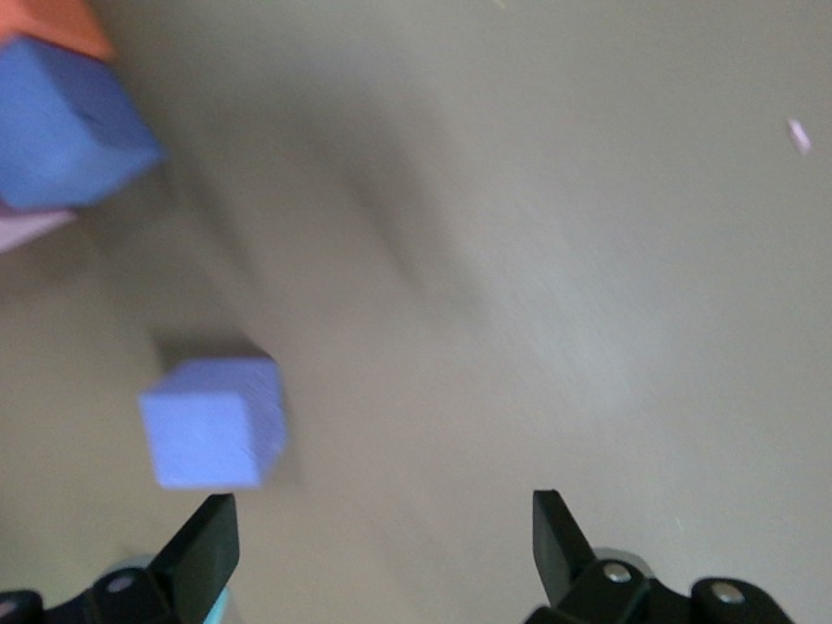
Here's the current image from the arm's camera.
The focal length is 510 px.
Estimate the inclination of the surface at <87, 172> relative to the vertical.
~1°
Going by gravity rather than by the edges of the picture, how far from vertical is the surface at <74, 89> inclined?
~1°
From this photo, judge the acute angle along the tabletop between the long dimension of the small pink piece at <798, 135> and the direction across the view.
~55°
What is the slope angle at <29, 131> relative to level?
~8°
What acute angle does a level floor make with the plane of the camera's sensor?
~15°
